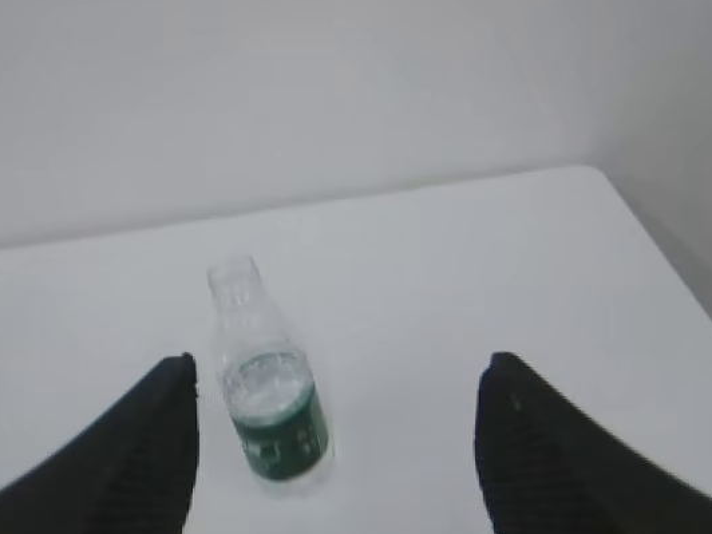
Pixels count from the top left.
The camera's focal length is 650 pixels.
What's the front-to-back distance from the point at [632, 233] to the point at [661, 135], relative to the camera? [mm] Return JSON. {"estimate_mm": 100}
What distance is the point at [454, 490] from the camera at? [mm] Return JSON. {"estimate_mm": 406}
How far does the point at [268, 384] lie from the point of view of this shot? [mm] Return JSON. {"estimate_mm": 366}
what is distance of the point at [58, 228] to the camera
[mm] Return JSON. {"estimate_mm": 704}
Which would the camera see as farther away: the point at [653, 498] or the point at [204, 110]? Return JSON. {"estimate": "point at [204, 110]"}
